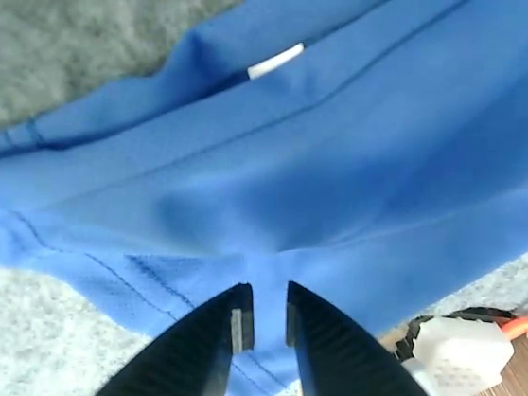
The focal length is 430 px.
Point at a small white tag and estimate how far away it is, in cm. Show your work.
Location: (269, 65)
Edges: (249, 74), (304, 48)
Apparent span = sqrt((304 - 249)**2 + (74 - 48)**2) = 61 px
True span ~ 1.5 cm
Distance = focal length * true span / apparent span = 430 * 1.5 / 61 = 10.6 cm
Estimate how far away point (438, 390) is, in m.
0.236
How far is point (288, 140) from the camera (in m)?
0.120
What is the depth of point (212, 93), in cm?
10.8
